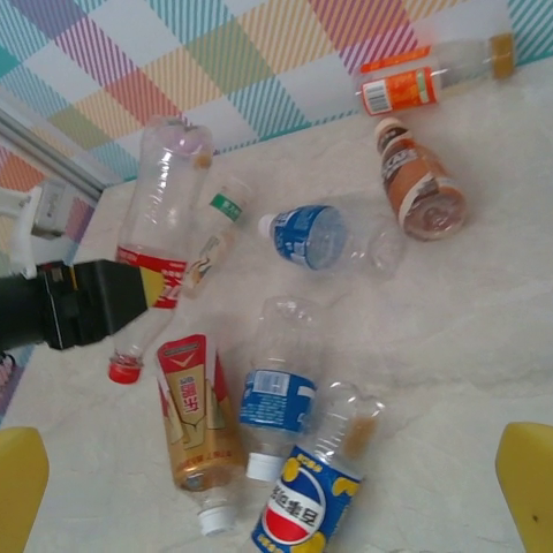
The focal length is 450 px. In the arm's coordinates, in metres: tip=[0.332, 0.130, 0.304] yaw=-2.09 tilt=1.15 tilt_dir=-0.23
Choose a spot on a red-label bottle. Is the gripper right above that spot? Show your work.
Red-label bottle: pixel (156, 271)
Spot straight below the gripper: (508, 543)
Gap right in the picture ≈ -0.201 m
Gap up in the picture ≈ 0.205 m
Picture right, in the arm's axes = (cos(yaw), sin(yaw)) = (cos(-2.09), sin(-2.09)) = (-0.496, -0.868)
Picture up, in the arm's axes = (-sin(yaw), cos(yaw)) = (0.868, -0.496)
Move = gap right * picture right + gap up * picture up = -0.201 * (-0.496, -0.868) + 0.205 * (0.868, -0.496) = (0.278, 0.073) m
Target = tip + move = (0.332, 0.130) + (0.278, 0.073) = (0.610, 0.203) m
Length of the move = sqrt(0.278^2 + 0.073^2) = 0.287 m
Lined up (within 0.02 m)? 0.287 >= 0.02, so no
